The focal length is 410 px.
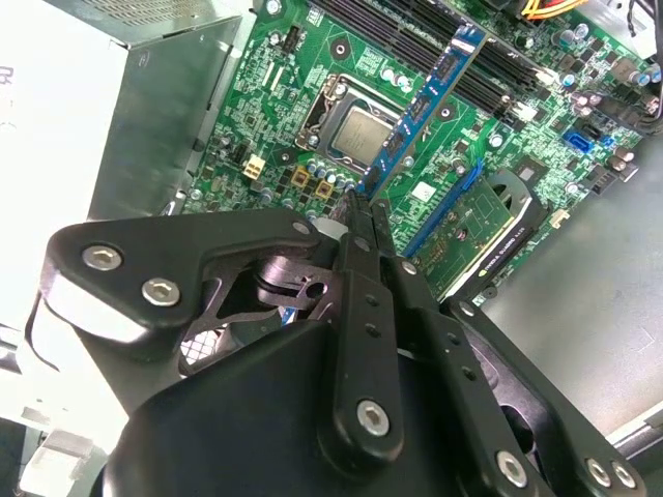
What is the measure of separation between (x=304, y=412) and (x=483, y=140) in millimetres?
241

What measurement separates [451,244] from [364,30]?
5.35 inches

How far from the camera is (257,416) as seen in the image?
6.4 cm

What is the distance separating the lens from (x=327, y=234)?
0.135 metres

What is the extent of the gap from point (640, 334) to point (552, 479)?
6.71 inches

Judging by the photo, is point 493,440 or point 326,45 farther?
point 326,45

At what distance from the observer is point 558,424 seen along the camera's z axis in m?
0.091

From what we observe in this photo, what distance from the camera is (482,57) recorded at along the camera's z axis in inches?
9.27

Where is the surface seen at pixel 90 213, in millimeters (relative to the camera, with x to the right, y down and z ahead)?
(-83, -11, 142)

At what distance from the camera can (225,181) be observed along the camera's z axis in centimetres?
28.6

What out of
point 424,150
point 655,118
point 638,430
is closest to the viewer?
point 638,430

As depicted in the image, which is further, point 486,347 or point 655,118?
point 655,118

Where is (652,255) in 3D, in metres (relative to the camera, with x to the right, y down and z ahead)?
(0.178, 0.006, 0.225)

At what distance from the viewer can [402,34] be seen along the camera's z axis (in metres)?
0.231

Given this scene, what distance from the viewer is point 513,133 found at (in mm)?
261

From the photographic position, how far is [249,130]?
0.266m

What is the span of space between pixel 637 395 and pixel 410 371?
6.76 inches

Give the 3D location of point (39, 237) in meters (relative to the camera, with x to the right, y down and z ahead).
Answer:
(-0.103, -0.003, 0.144)

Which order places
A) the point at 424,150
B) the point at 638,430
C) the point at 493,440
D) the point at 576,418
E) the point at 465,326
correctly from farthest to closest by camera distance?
1. the point at 424,150
2. the point at 638,430
3. the point at 465,326
4. the point at 576,418
5. the point at 493,440

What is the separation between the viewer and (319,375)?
0.078 m

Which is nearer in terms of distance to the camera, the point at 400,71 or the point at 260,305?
the point at 260,305

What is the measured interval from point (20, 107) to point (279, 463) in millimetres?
126

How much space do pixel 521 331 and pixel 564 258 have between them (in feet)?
0.194
